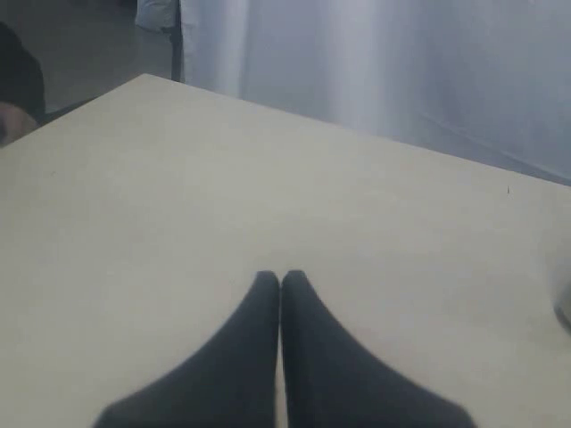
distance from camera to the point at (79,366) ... 0.278 m
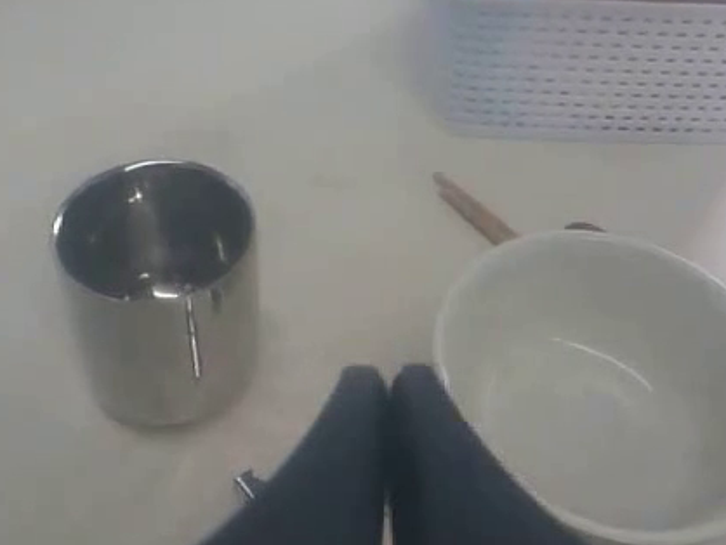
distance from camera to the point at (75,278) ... 0.277 m
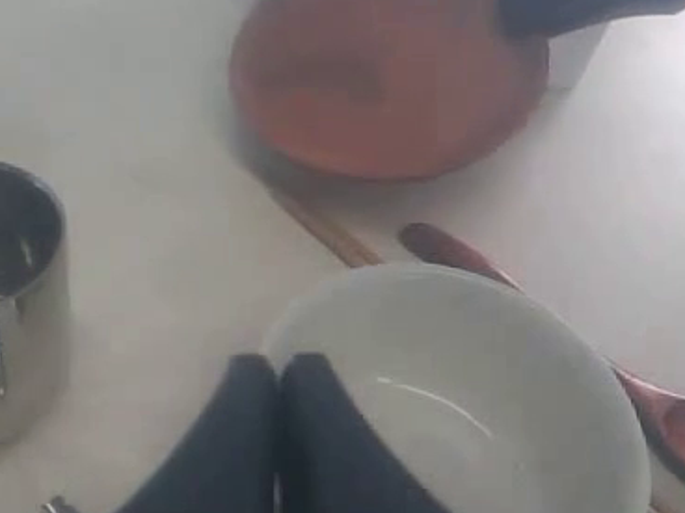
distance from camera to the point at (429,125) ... 0.438 m
